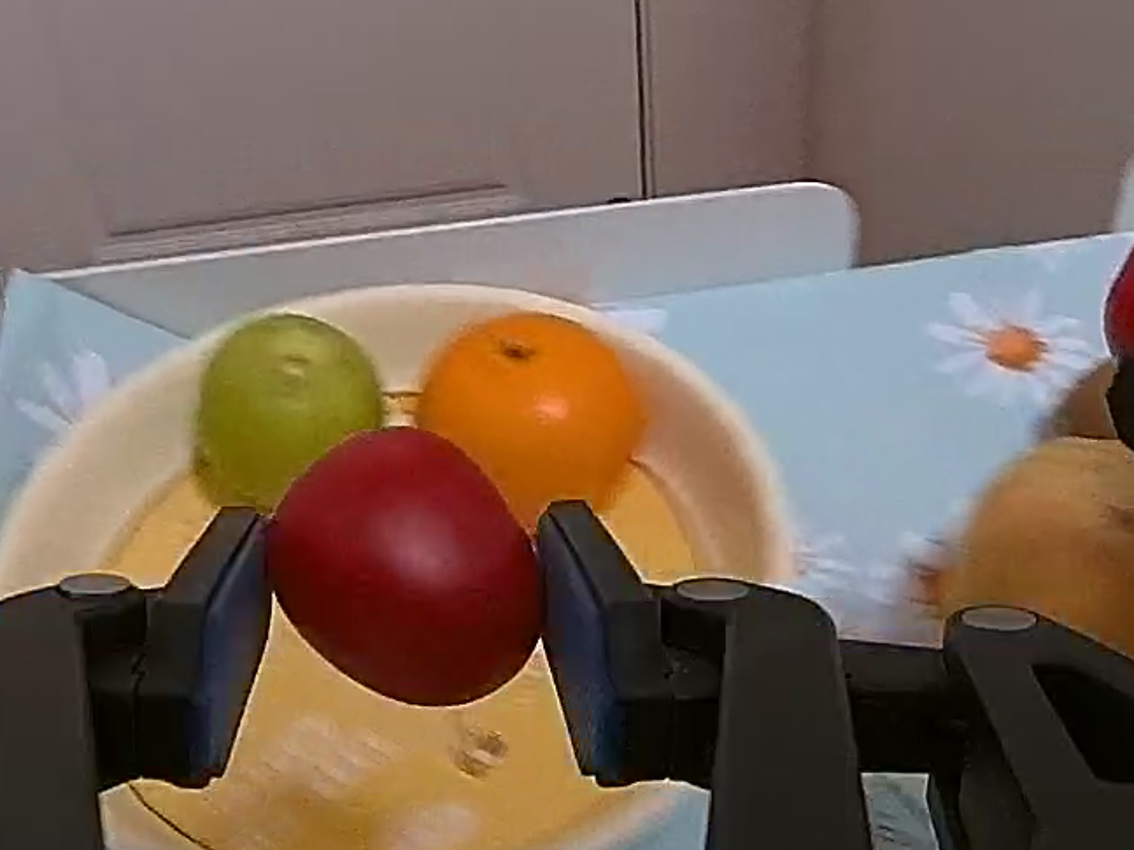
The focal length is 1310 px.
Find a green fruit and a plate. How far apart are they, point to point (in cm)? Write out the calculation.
Green fruit: pixel (290, 405), depth ~ 33.9 cm
Plate: pixel (733, 432), depth ~ 33.1 cm
Difference across the image ~ 11.6 cm
Depth difference = 33.9 - 33.1 = 0.8 cm
Straight-line distance = sqrt(difference across the image**2 + depth difference**2) = sqrt(11.6**2 + 0.8**2) = 11.6 cm
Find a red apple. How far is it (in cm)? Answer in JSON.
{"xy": [409, 563], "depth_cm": 13.8}
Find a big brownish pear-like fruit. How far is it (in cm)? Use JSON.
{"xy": [1101, 554], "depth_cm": 24.7}
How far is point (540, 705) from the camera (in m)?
0.30
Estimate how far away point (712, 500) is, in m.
0.33
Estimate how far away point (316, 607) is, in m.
0.14
